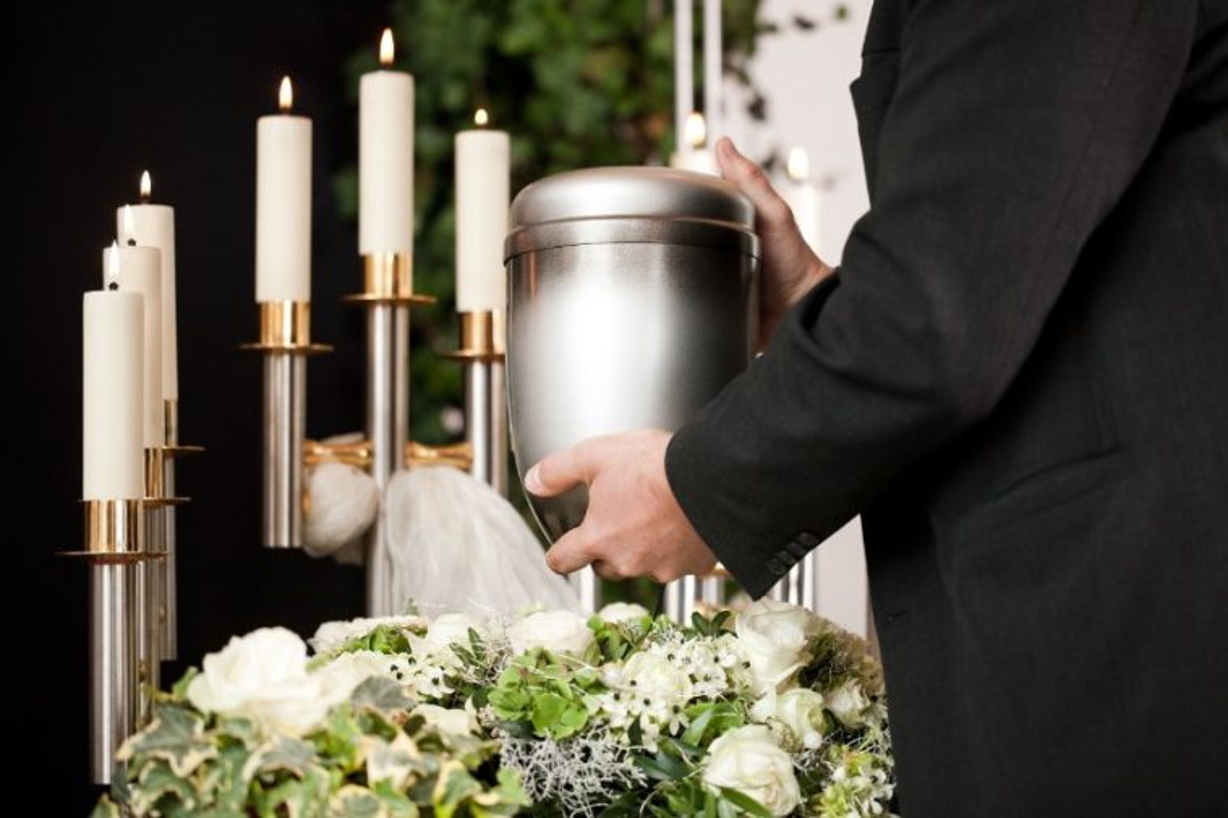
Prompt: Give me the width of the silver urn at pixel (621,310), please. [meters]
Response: around 0.182 meters

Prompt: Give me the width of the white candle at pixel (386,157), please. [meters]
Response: around 0.050 meters

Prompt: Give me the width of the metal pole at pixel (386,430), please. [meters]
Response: around 0.036 meters

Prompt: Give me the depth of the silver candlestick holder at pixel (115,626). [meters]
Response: around 1.994 meters

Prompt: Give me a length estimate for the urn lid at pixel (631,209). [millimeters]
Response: around 166 millimeters

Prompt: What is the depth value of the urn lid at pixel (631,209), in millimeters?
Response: around 1781 millimeters

